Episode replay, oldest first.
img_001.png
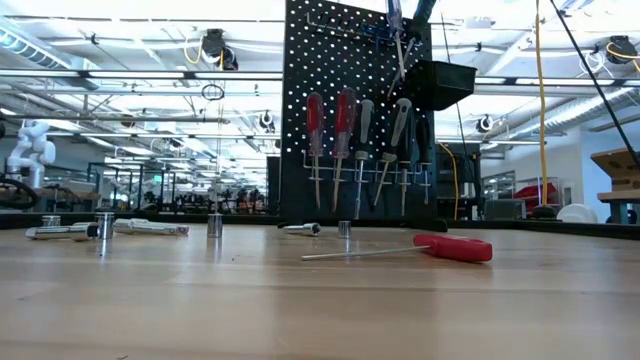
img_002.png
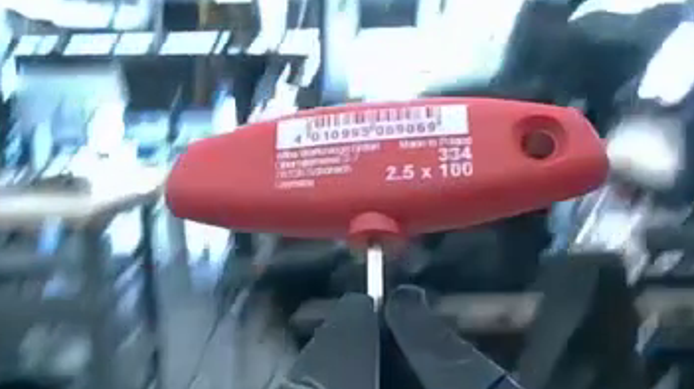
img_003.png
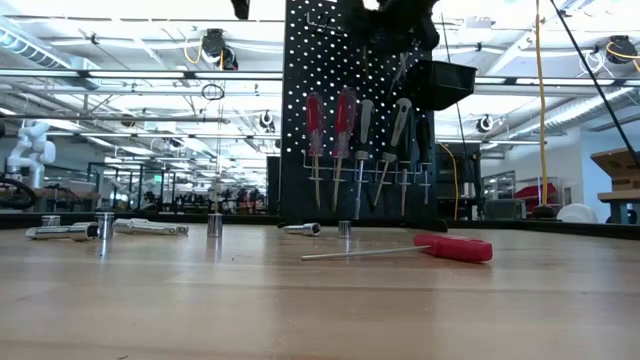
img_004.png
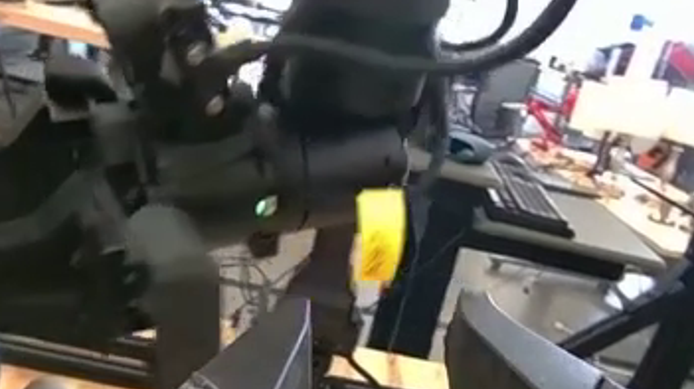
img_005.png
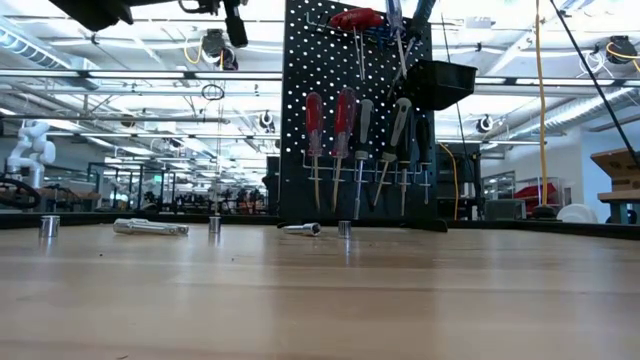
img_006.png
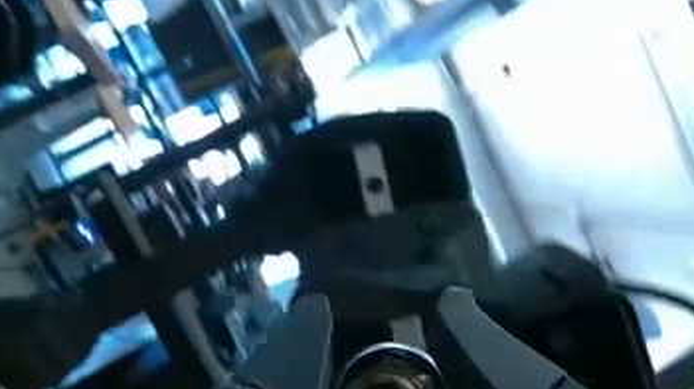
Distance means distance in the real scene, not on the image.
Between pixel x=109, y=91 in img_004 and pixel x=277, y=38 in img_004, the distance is 8.3 cm.
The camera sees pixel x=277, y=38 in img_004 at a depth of 23.4 cm.
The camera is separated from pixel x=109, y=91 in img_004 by 26.7 cm.
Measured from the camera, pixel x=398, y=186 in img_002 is 11.1 cm away.
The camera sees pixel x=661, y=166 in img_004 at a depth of 280.9 cm.
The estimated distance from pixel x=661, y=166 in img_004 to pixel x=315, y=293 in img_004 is 258.6 cm.
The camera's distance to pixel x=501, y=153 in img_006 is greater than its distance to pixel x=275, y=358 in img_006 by 429.7 cm.
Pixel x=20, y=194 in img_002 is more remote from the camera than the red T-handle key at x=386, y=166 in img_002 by 197.8 cm.
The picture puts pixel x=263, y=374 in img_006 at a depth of 7.4 cm.
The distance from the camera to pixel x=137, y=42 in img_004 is 20.6 cm.
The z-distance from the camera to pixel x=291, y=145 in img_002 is 11.9 cm.
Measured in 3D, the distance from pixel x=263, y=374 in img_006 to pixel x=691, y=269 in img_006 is 354.3 cm.
